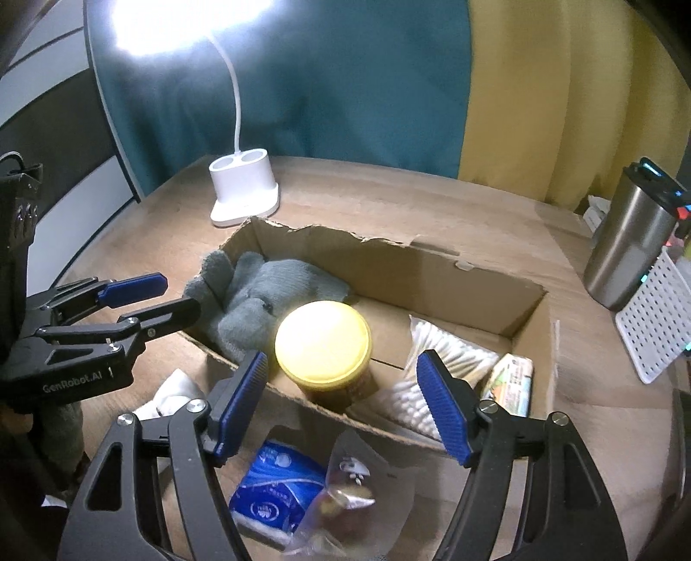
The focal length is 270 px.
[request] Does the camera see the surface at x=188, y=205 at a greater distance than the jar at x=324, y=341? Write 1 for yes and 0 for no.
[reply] 1
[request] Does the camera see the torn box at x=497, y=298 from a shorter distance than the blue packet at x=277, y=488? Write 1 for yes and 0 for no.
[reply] 0
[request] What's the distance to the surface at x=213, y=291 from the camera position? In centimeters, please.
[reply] roughly 20.2 centimeters
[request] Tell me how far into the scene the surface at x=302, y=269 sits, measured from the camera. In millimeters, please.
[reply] roughly 227 millimeters
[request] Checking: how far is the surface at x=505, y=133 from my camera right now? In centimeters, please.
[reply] roughly 29.8 centimeters
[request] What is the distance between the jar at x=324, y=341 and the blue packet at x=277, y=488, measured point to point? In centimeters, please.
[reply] roughly 10.5 centimeters
